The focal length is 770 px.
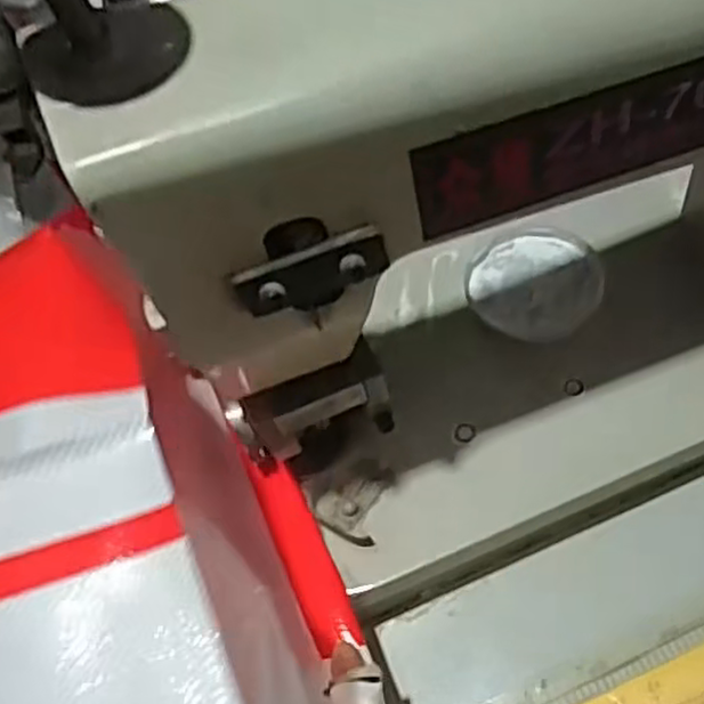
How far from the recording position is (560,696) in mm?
414

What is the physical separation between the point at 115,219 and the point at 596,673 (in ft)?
1.109

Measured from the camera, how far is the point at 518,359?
496 mm

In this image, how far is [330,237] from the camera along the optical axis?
323mm

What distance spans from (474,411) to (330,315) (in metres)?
0.158

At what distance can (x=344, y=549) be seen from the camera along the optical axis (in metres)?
0.444

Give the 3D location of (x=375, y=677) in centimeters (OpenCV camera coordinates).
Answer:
(1.2, 16.9, 38.5)

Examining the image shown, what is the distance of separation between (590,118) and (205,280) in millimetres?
160

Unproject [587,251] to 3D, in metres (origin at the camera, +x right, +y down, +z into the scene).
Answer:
(0.162, -0.066, 0.530)

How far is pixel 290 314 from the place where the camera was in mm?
350

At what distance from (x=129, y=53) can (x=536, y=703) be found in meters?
0.362

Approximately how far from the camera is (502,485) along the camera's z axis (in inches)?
17.97

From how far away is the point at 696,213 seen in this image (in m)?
0.516

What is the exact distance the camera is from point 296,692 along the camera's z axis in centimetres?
29.4

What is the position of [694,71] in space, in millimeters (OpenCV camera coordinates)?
(137, -108, 313)

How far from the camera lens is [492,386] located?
48.8 centimetres

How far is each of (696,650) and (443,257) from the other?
1.025ft
